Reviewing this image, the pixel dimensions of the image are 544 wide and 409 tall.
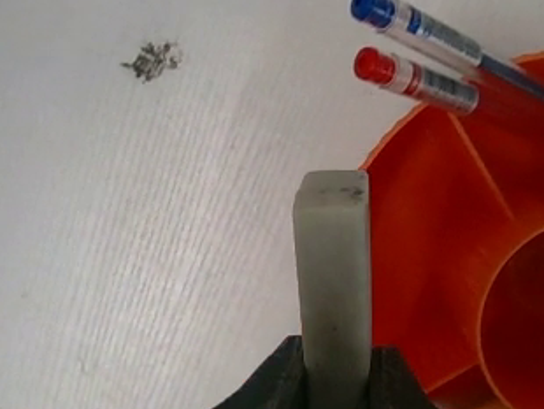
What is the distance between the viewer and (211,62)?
0.293 metres

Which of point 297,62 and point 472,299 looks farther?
point 297,62

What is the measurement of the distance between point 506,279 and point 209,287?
0.146 metres

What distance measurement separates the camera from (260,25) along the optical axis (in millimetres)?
290

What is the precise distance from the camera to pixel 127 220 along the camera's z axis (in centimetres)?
30.2

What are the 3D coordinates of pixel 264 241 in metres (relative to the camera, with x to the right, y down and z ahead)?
(-0.003, 0.016, 0.296)

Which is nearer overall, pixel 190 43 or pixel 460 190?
pixel 460 190

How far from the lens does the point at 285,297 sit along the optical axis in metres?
0.297

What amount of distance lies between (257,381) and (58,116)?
0.216 m

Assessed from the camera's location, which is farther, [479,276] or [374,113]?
[374,113]

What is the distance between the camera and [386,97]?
0.286 metres

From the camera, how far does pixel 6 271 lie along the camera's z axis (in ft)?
1.017

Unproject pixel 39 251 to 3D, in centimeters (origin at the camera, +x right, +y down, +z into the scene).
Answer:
(-9.8, 2.1, 30.8)

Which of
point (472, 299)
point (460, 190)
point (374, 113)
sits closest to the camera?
point (472, 299)

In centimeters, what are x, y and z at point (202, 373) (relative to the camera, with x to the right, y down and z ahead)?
(-3.0, 7.5, 30.4)

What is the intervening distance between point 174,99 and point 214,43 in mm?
28

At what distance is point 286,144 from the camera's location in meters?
0.292

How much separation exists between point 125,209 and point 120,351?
0.063 meters

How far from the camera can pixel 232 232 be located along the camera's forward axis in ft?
0.977

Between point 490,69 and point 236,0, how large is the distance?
138 millimetres

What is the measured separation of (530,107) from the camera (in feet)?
0.628

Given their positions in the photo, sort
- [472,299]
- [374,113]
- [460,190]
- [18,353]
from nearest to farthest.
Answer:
[472,299] < [460,190] < [374,113] < [18,353]

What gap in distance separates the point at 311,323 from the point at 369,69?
77 mm
